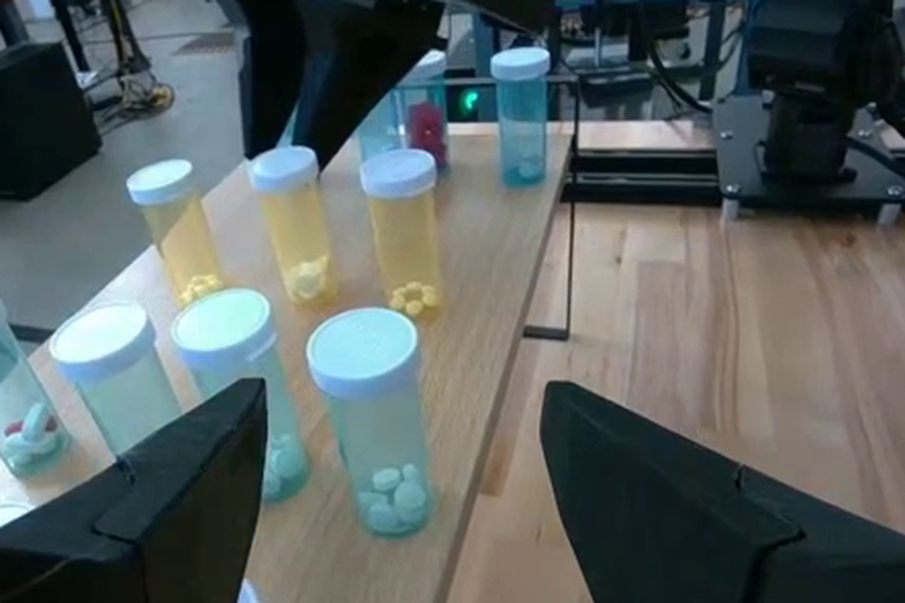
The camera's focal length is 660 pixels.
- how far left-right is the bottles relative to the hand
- 0.3 inches left
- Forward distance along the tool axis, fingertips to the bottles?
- 1.5 inches
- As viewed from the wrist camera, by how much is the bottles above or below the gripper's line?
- 0.9 inches down
